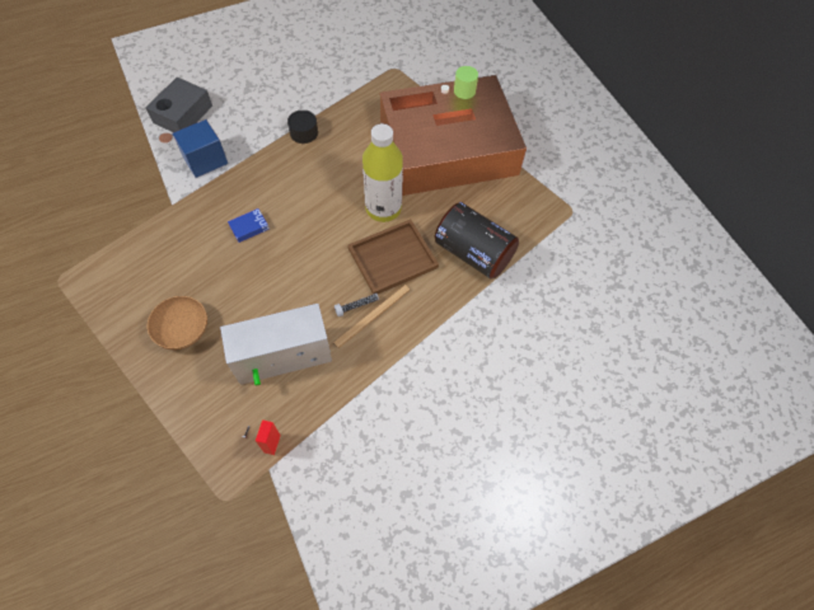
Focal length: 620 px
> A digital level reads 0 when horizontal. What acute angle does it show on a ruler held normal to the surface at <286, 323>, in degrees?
90
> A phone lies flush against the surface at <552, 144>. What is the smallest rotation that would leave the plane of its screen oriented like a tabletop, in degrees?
0
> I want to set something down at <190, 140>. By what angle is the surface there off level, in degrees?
0
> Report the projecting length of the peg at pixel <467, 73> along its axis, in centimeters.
3.7
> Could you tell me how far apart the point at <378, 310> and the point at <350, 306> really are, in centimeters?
4.2
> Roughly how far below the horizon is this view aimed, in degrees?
63
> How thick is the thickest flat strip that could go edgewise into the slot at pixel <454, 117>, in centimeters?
2.5
